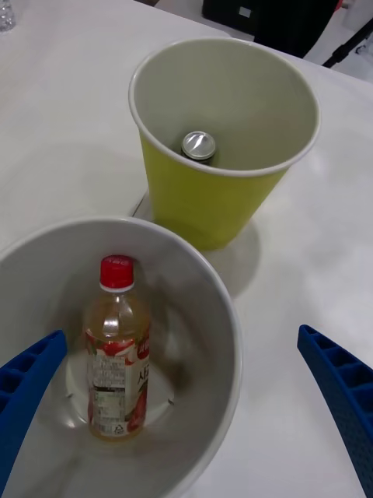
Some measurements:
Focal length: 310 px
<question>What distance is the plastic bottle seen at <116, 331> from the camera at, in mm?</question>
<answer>Around 292 mm</answer>
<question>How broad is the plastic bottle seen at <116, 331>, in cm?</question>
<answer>Around 6.1 cm</answer>
